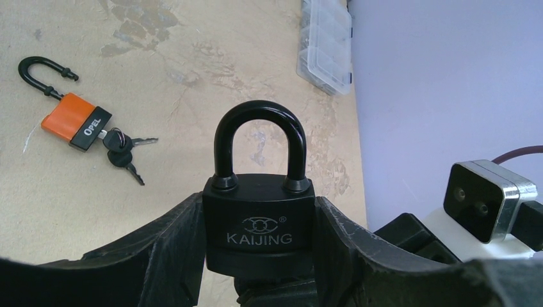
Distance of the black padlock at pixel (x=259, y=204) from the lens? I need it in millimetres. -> Looks like 121 millimetres.
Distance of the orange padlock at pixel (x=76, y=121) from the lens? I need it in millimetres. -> Looks like 260 millimetres.
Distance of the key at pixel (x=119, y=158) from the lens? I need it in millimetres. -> Looks like 294 millimetres.
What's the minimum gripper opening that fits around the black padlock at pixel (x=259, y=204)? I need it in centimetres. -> Looks like 5.1 centimetres.
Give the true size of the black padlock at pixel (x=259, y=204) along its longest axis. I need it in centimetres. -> 8.4 centimetres.
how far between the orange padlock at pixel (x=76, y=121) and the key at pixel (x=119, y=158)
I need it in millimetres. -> roughly 54 millimetres
